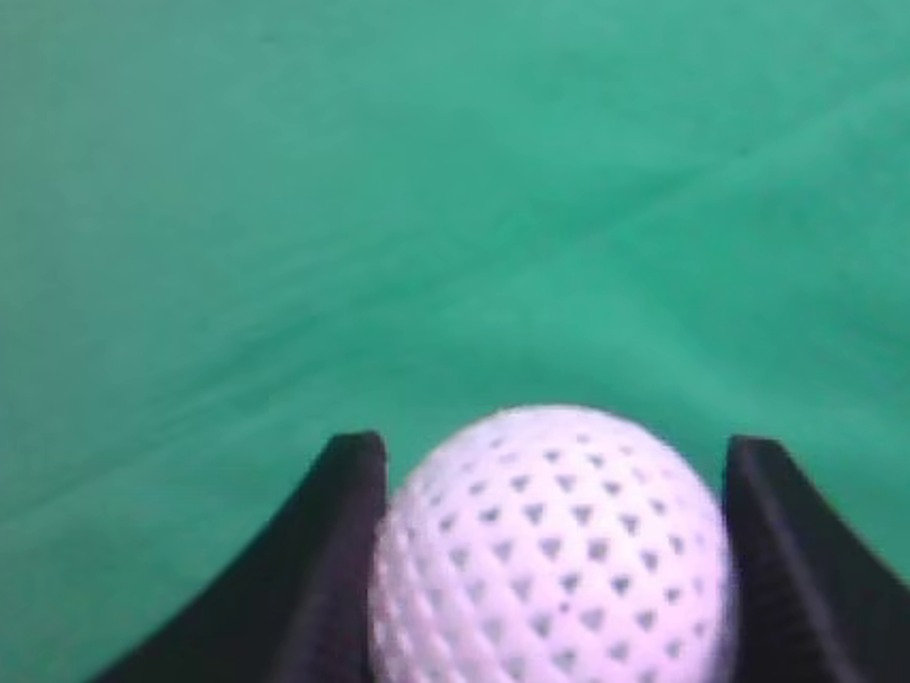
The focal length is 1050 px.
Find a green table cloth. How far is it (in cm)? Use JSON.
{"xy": [308, 105], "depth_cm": 21.2}
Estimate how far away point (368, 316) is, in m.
0.215
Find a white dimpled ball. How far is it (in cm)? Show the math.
Position in the image: (554, 596)
Opposite edges: (370, 599), (733, 599)
Size in pixels = 733 - 370 = 363 px
True size ≈ 3.5 cm
Distance from the camera = focal length · true size / size in pixels = 1050 · 3.5 / 363 = 10.1 cm
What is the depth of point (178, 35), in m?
0.212
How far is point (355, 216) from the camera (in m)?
0.213
